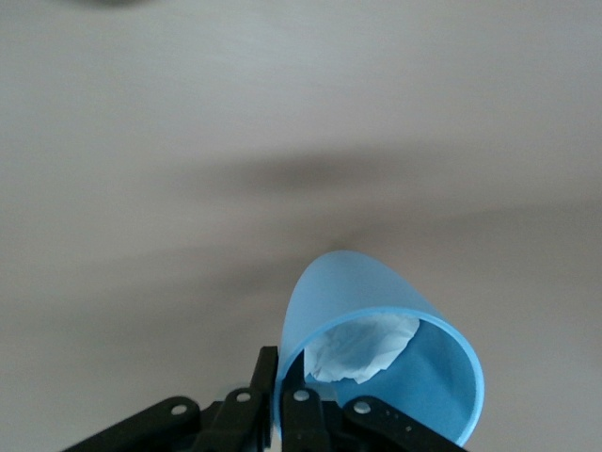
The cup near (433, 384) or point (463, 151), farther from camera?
Point (463, 151)
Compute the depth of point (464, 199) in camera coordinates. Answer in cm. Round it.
Roughly 31 centimeters
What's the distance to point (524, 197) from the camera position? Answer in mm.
Roughly 308 millimeters
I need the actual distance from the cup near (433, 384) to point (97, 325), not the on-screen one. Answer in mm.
Roughly 302 millimeters
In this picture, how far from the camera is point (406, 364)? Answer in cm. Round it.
Roughly 19 centimeters
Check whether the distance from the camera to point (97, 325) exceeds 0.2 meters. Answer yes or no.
Yes
